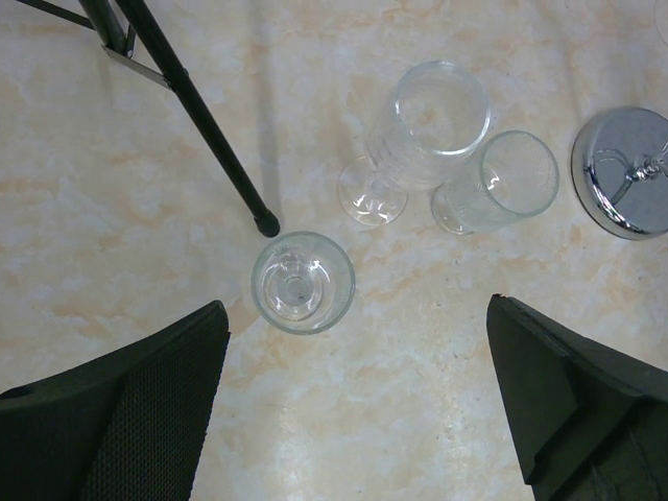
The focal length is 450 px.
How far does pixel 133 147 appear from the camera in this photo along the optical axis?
40.5 centimetres

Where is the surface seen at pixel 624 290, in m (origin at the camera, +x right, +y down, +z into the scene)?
(0.307, 0.042, 0.453)

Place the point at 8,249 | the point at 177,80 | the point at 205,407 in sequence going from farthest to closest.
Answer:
the point at 8,249
the point at 177,80
the point at 205,407

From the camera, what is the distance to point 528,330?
11.0cm

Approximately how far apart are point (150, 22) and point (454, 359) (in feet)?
1.158

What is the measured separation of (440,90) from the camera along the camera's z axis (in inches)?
10.20

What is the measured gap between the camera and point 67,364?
14.65 inches

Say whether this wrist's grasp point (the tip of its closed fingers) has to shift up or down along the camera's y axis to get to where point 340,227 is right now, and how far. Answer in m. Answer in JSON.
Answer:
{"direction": "up", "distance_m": 0.041}

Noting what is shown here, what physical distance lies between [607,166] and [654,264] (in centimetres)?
12.1

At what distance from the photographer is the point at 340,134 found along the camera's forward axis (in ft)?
1.424

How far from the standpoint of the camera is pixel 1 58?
40.1cm

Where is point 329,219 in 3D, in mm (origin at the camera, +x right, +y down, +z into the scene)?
(-3, -29, 421)

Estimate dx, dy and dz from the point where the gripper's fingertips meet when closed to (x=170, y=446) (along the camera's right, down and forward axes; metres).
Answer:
(-0.047, 0.026, -0.043)

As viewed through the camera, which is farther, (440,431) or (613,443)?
(440,431)

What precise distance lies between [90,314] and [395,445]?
28.1cm

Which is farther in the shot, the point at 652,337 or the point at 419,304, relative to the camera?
the point at 652,337

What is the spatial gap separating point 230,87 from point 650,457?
43.0 cm

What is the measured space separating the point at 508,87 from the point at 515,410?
0.433m

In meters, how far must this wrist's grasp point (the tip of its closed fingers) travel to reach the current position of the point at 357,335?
0.266

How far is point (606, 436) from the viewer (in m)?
0.075

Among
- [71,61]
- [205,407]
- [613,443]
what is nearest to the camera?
[613,443]

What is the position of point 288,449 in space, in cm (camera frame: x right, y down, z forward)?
(-3.8, 16.9, 38.5)

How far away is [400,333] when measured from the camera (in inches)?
16.28

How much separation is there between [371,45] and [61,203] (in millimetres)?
320

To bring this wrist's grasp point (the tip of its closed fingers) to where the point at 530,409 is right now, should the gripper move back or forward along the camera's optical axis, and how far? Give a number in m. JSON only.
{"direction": "back", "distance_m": 0.039}

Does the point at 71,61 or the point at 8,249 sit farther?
the point at 71,61

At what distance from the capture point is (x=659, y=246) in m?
0.467
